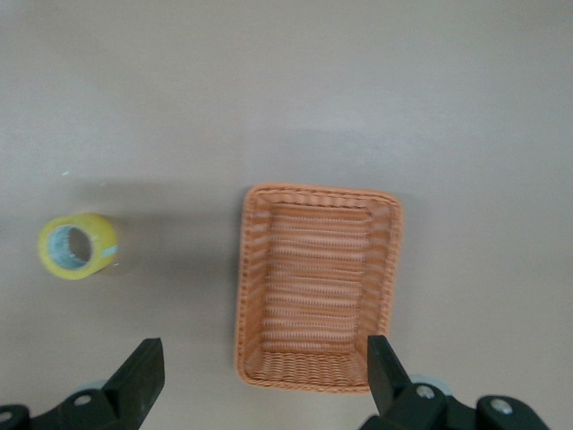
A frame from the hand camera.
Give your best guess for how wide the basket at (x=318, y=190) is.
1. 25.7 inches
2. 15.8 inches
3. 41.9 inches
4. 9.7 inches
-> 4
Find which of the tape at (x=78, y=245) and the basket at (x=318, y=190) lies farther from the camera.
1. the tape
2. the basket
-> 1
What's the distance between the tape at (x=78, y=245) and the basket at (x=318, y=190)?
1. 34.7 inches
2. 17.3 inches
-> 2
